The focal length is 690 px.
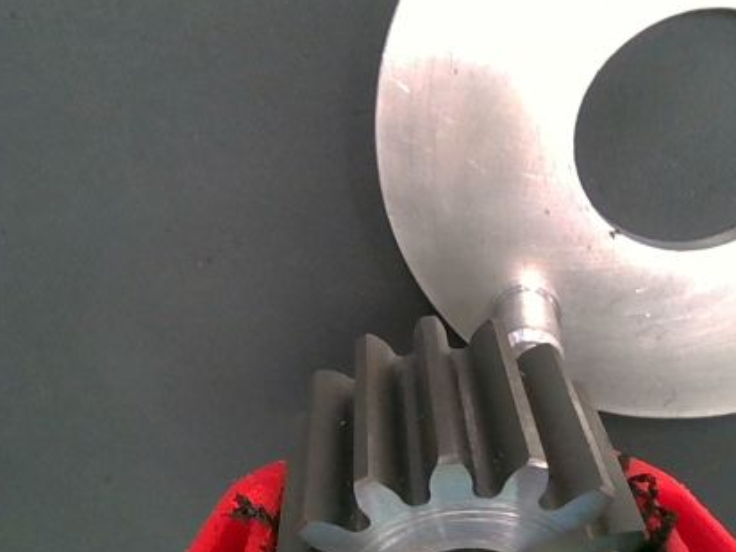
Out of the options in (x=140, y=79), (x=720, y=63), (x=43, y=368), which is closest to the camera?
(x=720, y=63)

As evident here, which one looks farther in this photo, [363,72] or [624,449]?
[624,449]

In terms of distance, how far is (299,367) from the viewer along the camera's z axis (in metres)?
0.185

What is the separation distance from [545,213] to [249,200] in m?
0.071

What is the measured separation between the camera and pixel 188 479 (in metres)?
0.204

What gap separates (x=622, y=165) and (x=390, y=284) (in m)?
0.061

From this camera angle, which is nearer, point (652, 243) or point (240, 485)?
point (240, 485)

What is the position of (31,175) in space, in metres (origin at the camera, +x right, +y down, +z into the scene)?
(-0.086, -0.025, 0.177)

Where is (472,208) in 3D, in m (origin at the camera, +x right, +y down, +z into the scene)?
(0.024, -0.015, 0.155)

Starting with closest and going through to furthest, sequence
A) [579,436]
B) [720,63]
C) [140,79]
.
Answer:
[579,436]
[720,63]
[140,79]

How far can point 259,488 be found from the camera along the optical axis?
84 millimetres

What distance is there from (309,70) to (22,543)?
0.179 meters

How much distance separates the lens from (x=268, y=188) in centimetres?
16.9

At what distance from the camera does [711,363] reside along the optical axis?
0.158m

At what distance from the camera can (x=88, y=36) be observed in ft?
0.534

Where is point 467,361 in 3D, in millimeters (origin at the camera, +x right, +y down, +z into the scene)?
(13, 11, 87)

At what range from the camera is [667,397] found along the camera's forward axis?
0.535 feet

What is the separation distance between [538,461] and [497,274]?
93 mm

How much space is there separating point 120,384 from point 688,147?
0.160m

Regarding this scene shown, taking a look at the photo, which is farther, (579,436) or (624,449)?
(624,449)

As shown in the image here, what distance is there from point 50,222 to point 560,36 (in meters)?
0.133

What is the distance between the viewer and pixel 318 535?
73 mm

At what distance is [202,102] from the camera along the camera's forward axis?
16.4 cm
